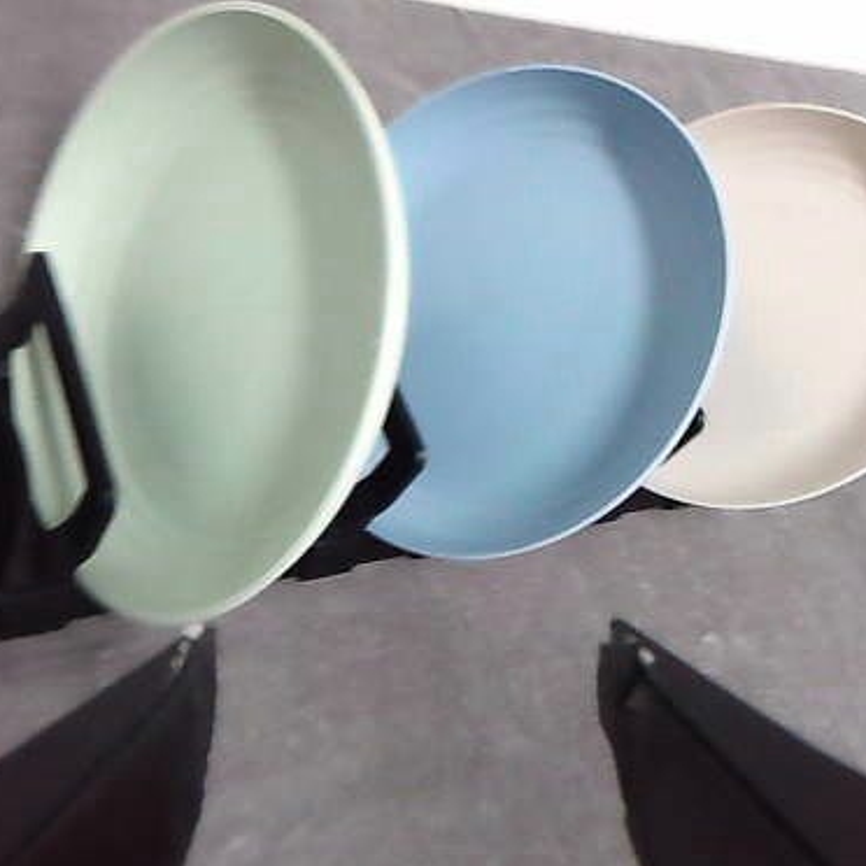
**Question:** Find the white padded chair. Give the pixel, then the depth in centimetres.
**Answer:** White padded chair not found.

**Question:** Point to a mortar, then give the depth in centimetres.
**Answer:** Not in the image.

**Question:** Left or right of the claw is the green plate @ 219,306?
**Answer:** Left.

